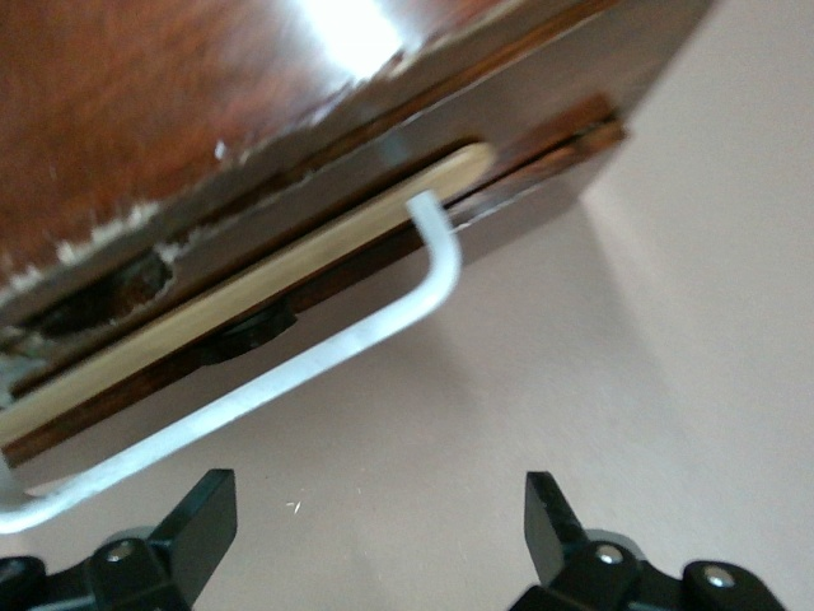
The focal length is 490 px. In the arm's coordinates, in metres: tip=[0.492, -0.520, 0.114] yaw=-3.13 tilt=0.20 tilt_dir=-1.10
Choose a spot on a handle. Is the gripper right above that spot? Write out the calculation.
Handle: pixel (23, 509)
Where the gripper would land: (414, 435)
Gap right in the picture ≈ -0.100 m
Gap up in the picture ≈ 0.004 m
Picture right, in the arm's axes = (cos(yaw), sin(yaw)) = (cos(-3.13), sin(-3.13)) = (-1.000, -0.012)
Picture up, in the arm's axes = (-sin(yaw), cos(yaw)) = (0.012, -1.000)
Move = gap right · picture right + gap up · picture up = -0.100 · (-1.000, -0.012) + 0.004 · (0.012, -1.000) = (0.100, -0.003) m
Target = tip + move = (0.492, -0.520) + (0.100, -0.003) = (0.592, -0.523) m
Length of the move = √(0.100² + (-0.003)²) = 0.100 m
Lined up (within 0.02 m)? 0.100 ≥ 0.02, so no
